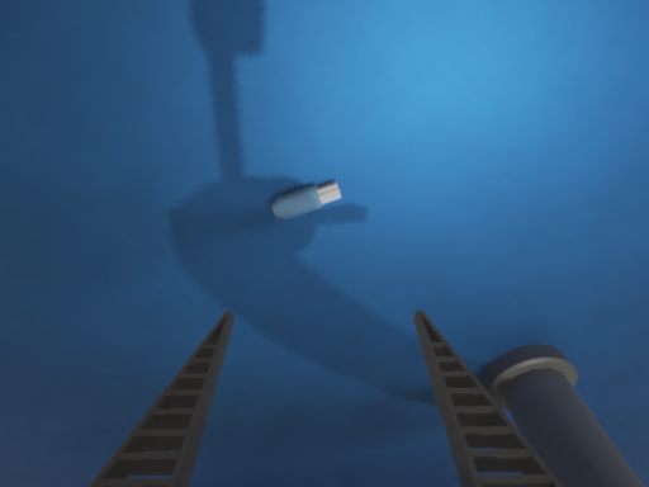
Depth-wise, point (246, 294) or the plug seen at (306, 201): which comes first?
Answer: It looks like the plug seen at (306, 201) is nearer.
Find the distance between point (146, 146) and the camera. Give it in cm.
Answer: Depth: 23.8 centimeters.
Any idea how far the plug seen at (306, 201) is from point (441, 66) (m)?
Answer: Looks like 0.123 meters.
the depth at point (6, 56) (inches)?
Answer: I'd say 8.2 inches.
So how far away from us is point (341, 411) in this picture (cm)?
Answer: It's 40.5 centimeters away.
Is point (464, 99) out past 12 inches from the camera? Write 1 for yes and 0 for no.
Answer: 0
